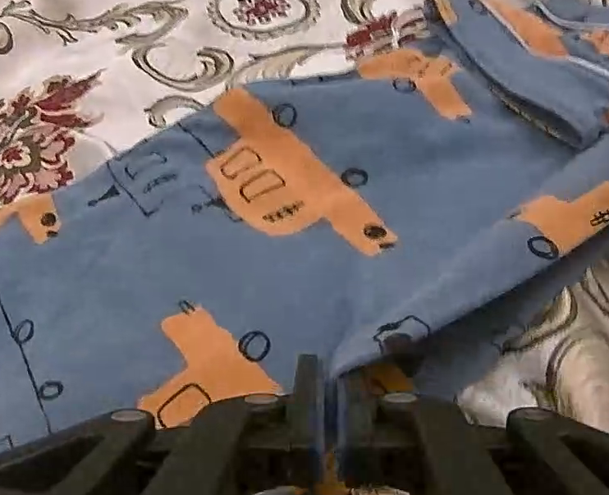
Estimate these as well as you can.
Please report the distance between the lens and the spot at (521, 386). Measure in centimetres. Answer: 16.8cm.
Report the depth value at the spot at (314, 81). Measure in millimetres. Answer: The depth is 264mm.
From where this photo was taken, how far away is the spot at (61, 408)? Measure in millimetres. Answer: It's roughly 176mm from the lens.
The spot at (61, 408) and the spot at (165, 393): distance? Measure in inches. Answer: About 1.3in.
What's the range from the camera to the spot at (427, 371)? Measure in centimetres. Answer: Approximately 17.3cm.
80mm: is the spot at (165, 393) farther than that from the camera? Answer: Yes.
